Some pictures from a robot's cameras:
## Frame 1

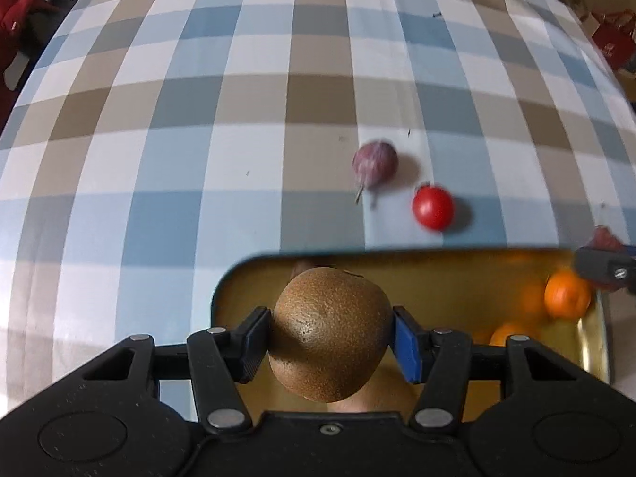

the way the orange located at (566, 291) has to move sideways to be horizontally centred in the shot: left.
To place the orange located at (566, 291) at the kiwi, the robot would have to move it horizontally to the left in the image.
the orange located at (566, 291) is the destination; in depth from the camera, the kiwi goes farther
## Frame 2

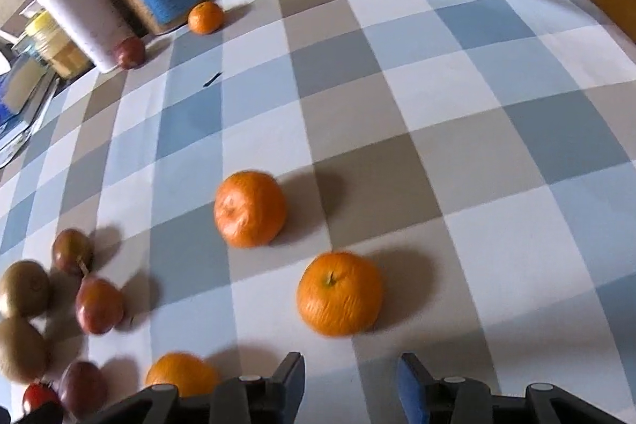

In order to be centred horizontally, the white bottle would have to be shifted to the right.
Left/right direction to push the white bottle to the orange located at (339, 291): right.
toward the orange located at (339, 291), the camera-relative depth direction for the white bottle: closer
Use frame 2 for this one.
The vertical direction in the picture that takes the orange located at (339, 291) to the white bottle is up.
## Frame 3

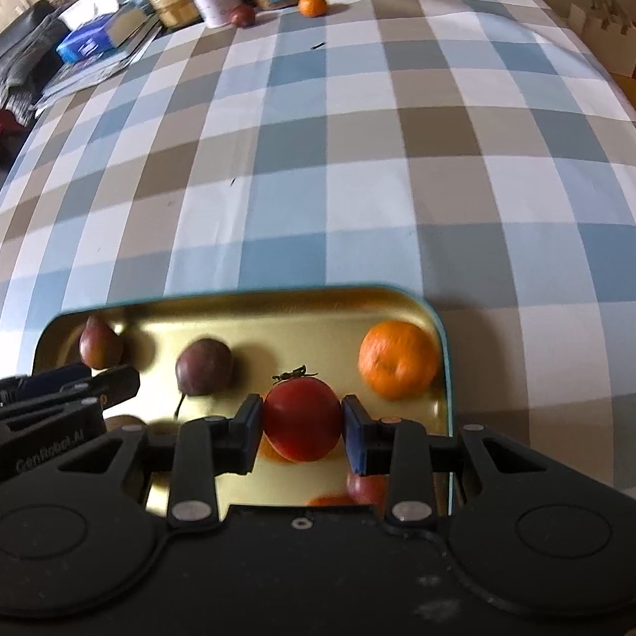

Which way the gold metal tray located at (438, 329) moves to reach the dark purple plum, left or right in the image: left.
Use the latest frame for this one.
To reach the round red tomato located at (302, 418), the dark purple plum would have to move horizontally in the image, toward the right.
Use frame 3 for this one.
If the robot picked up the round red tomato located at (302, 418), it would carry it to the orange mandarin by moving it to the right in the frame.
